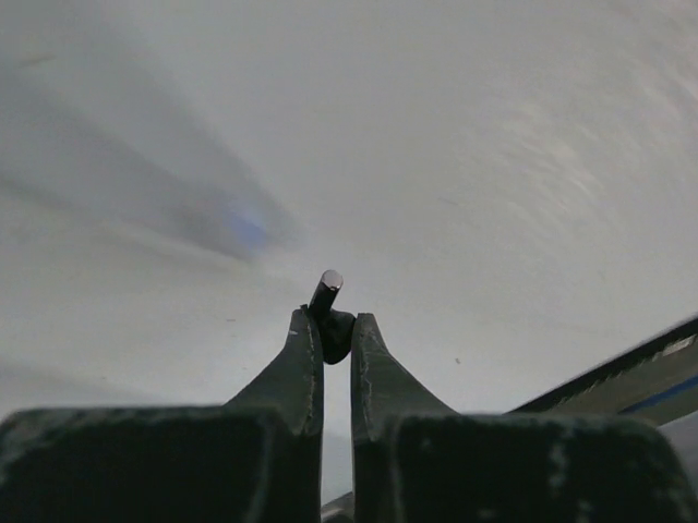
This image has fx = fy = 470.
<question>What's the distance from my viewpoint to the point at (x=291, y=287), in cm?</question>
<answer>It's about 16.9 centimeters away.</answer>
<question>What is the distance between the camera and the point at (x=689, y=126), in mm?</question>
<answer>147 millimeters, roughly.</answer>
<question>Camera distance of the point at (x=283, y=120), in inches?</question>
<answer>Somewhere near 4.8 inches.</answer>
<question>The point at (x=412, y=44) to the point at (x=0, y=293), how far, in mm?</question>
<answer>They're about 144 millimeters apart.</answer>
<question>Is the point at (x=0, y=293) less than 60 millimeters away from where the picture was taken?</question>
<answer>Nope</answer>
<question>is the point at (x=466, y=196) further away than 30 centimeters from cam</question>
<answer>Nope</answer>
